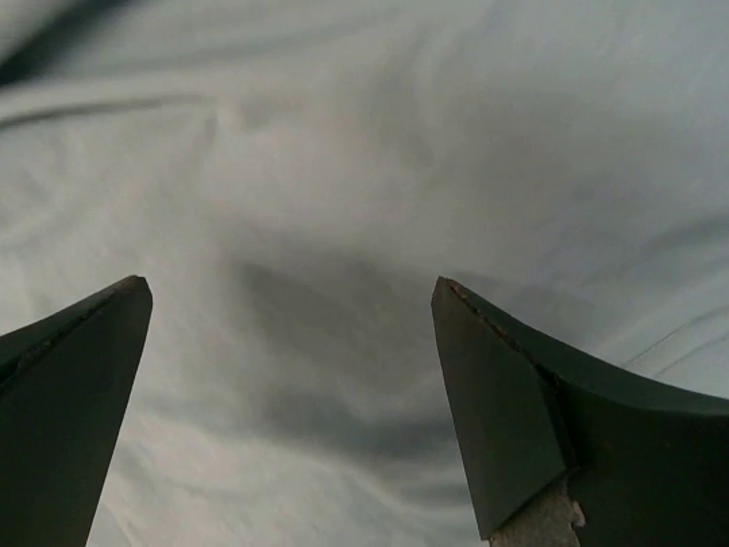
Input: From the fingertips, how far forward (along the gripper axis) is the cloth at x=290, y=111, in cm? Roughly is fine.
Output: 6 cm along the approach axis.
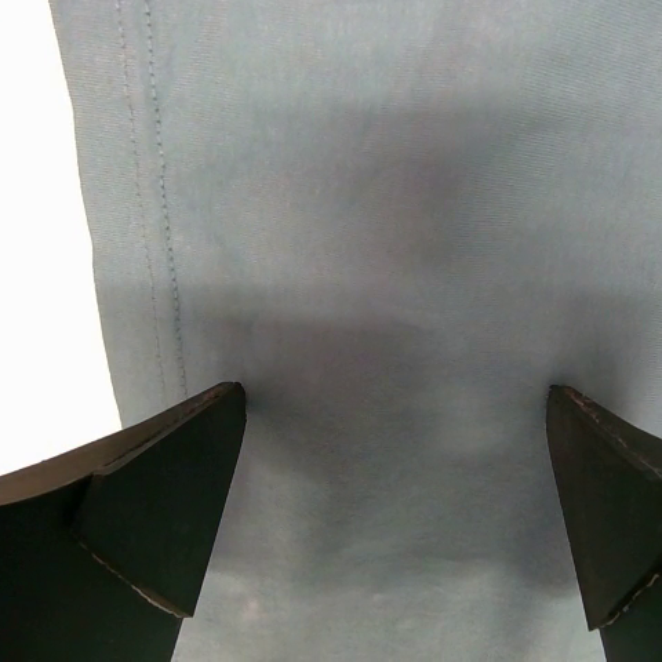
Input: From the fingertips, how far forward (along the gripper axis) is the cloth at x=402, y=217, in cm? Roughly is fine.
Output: 3 cm along the approach axis.
